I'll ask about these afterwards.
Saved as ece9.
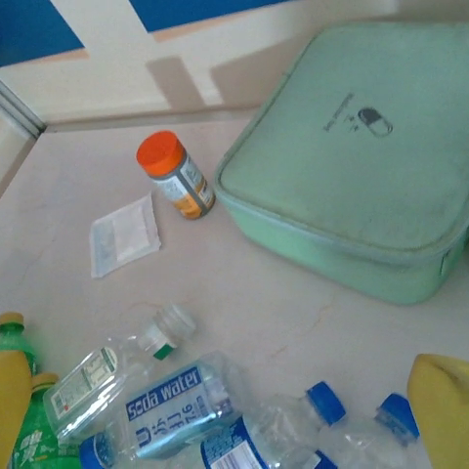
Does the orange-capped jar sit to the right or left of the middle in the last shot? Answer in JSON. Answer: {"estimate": "left"}
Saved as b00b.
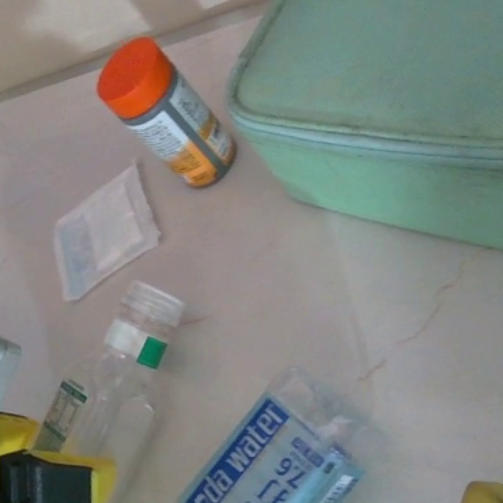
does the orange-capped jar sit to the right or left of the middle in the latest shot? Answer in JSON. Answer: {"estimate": "left"}
